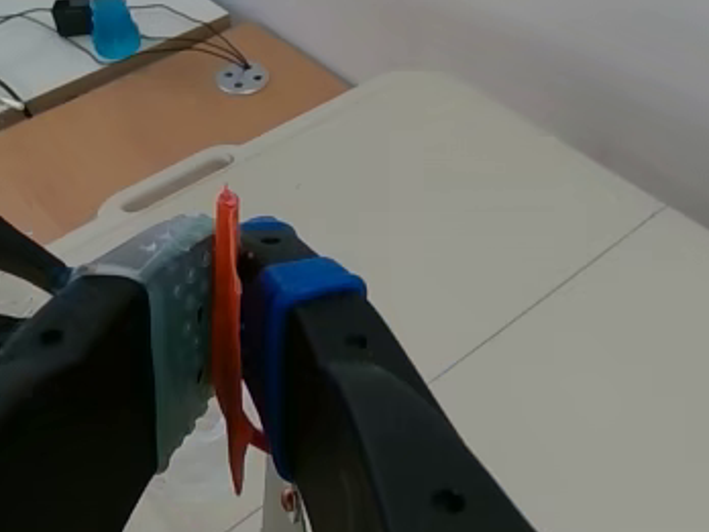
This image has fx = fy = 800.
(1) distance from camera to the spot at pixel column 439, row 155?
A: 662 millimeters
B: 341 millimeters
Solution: A: 662 millimeters
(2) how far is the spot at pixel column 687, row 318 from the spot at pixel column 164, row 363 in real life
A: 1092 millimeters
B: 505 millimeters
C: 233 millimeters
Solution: B: 505 millimeters
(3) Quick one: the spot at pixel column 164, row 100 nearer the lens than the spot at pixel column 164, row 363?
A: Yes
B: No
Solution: B: No
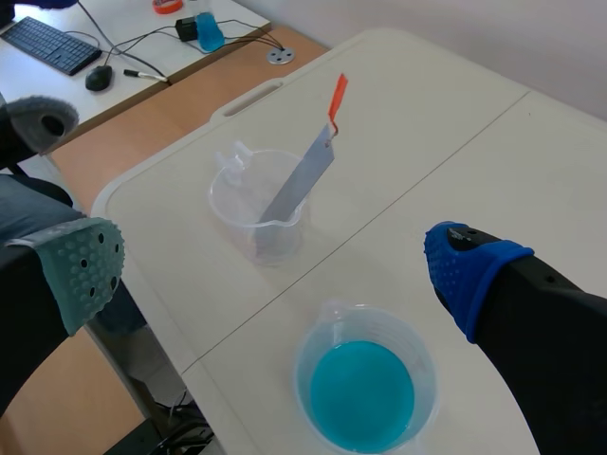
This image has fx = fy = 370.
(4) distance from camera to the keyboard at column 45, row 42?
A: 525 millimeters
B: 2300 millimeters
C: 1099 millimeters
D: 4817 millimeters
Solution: C: 1099 millimeters
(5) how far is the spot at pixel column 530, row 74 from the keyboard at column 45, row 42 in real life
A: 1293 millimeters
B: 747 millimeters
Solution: A: 1293 millimeters
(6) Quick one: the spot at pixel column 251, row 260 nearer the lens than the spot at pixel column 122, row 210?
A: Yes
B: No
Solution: A: Yes
